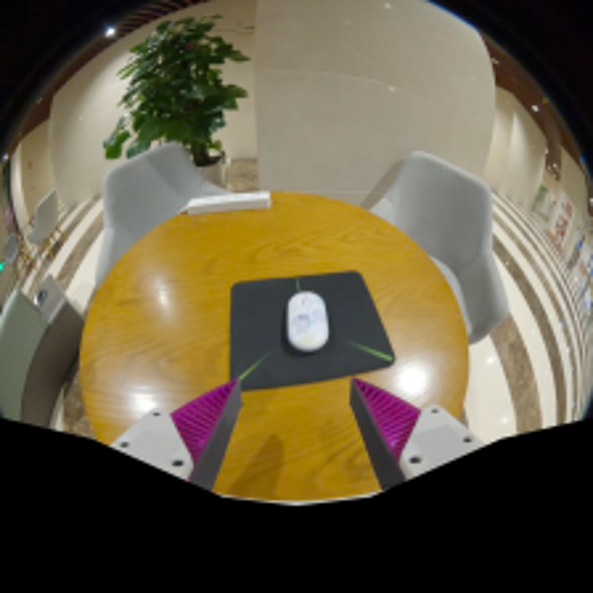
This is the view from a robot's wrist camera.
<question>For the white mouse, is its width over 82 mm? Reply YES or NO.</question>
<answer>NO</answer>
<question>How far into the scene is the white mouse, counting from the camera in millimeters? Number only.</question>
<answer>326</answer>
